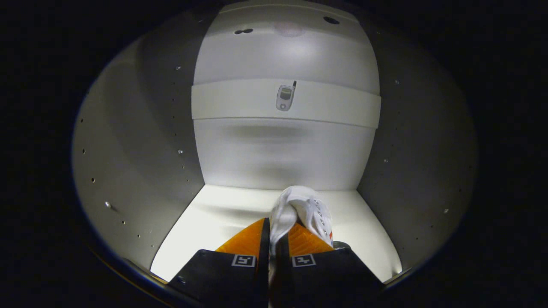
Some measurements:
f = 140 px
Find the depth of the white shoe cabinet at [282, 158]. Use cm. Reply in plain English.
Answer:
About 25.5cm from the camera.
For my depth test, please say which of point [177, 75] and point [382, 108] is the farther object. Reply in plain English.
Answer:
That would be point [382, 108].
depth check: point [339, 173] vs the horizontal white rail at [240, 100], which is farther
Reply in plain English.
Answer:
Point [339, 173].
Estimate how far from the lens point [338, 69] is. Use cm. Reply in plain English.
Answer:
About 17.9cm from the camera.
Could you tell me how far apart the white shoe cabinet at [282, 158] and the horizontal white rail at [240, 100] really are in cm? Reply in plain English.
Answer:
Approximately 13.7cm.
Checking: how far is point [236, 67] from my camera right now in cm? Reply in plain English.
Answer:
18.1cm.
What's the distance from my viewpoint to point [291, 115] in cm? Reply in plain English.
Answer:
Close to 21.8cm.
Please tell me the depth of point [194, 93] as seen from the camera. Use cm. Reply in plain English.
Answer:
About 19.4cm from the camera.
